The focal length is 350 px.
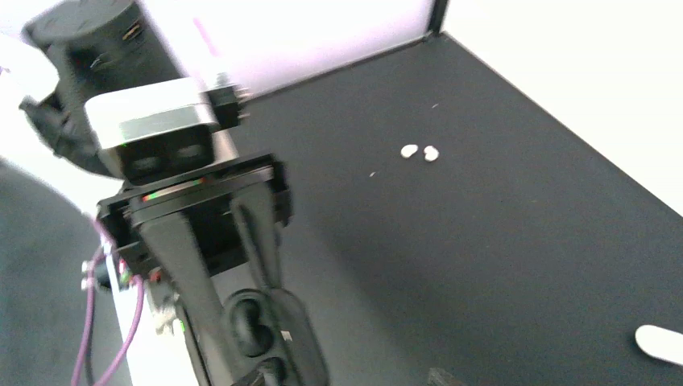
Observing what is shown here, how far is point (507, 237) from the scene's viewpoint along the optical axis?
0.549 metres

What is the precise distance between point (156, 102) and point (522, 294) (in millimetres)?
528

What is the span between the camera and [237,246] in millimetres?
218

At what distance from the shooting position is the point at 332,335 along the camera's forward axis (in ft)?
1.520

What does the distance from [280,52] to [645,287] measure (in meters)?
0.745

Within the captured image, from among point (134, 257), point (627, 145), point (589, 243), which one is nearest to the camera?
point (134, 257)

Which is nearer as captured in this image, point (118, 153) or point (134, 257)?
point (118, 153)

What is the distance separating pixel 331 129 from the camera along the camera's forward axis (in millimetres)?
675

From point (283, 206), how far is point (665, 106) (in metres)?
0.653

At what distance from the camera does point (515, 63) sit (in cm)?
74.4

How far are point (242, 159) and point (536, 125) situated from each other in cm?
67.9

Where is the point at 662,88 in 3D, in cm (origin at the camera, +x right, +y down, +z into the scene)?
(50.6, -16.6, 53.8)

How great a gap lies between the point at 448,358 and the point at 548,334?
5.76 inches

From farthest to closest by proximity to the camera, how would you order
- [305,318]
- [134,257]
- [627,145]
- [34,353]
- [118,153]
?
[627,145]
[34,353]
[134,257]
[305,318]
[118,153]

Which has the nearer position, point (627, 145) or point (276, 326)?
point (276, 326)

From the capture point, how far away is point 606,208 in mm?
584

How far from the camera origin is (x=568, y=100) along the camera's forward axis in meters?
0.674

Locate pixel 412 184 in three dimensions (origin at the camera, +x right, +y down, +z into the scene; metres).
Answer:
(0.130, -0.017, 0.603)

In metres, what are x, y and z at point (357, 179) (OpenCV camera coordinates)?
(0.034, -0.025, 0.608)

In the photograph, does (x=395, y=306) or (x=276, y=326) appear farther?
(x=395, y=306)

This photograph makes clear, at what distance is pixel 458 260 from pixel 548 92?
1.419 feet

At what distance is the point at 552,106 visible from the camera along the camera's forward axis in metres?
0.710

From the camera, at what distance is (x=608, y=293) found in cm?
50.2
